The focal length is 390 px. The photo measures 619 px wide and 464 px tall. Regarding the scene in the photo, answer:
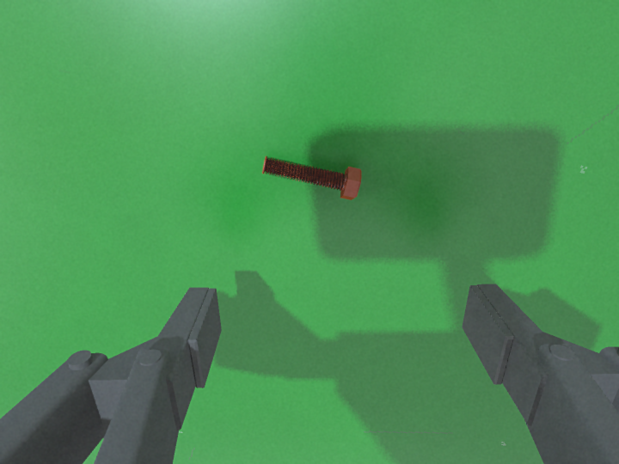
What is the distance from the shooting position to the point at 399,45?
113mm

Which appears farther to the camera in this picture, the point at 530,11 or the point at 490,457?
the point at 490,457

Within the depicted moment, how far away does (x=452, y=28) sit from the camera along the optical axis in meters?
0.11

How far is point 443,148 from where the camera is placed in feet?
0.41

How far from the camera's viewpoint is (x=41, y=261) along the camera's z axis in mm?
145

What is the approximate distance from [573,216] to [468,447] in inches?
4.84

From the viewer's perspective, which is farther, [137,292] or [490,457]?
[490,457]

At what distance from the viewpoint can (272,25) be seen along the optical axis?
0.11 metres

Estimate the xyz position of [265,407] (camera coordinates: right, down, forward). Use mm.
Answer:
(-20, 80, 179)

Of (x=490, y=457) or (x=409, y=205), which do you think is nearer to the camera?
(x=409, y=205)

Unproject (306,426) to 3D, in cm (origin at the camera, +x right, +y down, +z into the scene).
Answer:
(-0.1, 9.1, 18.5)

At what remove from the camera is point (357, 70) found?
116 mm

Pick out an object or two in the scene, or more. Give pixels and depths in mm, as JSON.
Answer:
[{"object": "bolt", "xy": [318, 176], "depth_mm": 124}]

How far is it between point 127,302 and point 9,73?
0.09m

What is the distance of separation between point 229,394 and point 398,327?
0.08 m

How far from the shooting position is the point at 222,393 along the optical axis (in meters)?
0.17

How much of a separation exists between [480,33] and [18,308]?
18.9 centimetres

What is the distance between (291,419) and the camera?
18.3cm
